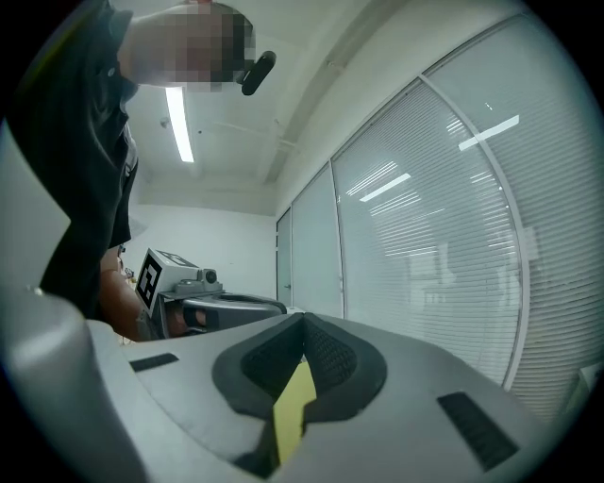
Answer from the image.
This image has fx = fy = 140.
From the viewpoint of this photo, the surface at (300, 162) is 7 feet away.
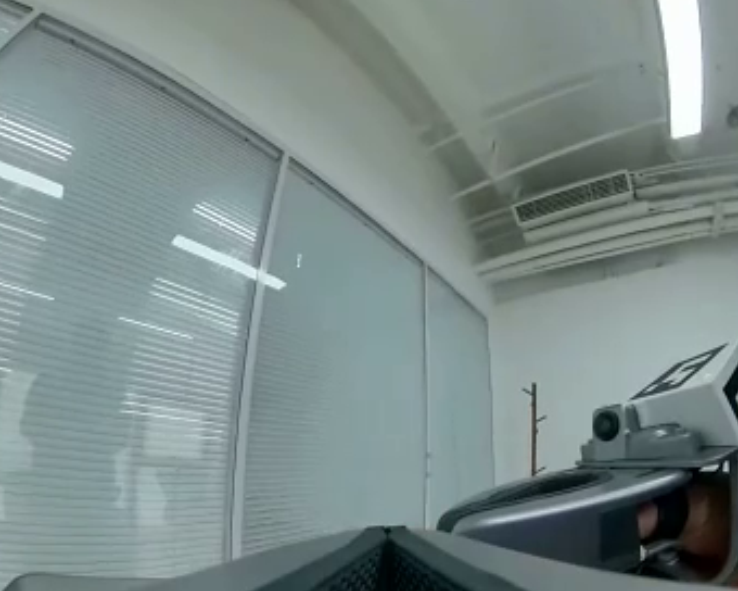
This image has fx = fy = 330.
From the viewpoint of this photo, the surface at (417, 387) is 6 feet away.
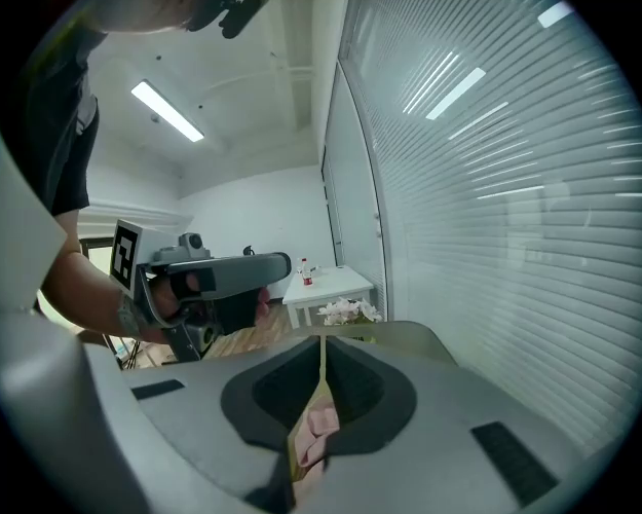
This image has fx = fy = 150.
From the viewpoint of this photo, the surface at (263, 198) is 9 feet away.
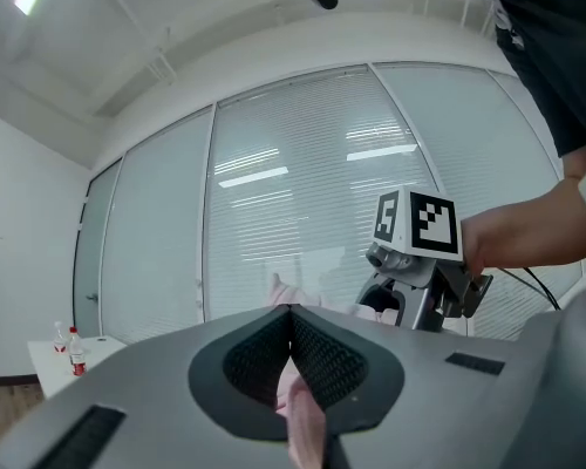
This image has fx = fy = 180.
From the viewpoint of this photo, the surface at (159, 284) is 3 feet away.
